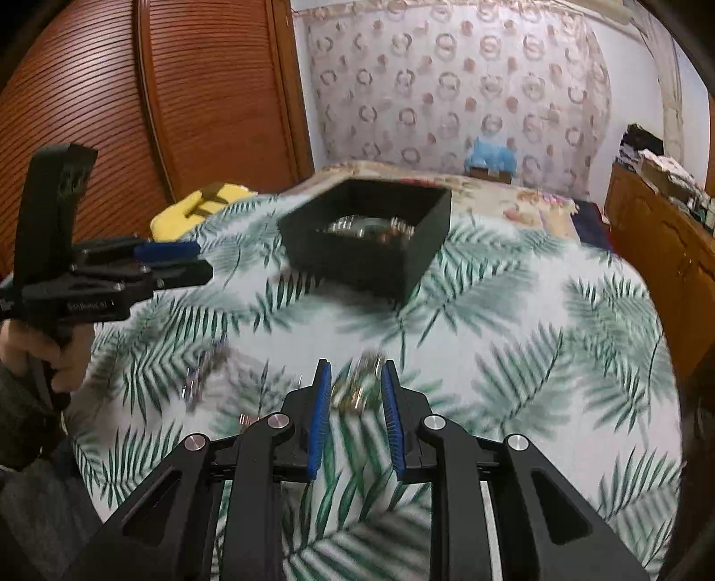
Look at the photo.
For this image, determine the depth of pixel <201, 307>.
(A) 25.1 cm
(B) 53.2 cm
(A) 25.1 cm

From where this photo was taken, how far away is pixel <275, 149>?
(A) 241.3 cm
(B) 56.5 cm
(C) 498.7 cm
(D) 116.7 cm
(D) 116.7 cm

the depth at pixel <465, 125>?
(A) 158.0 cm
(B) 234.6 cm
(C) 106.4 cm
(A) 158.0 cm

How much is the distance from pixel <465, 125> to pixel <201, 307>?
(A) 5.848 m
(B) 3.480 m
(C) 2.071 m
(C) 2.071 m

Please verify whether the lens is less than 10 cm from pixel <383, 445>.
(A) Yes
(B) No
(B) No

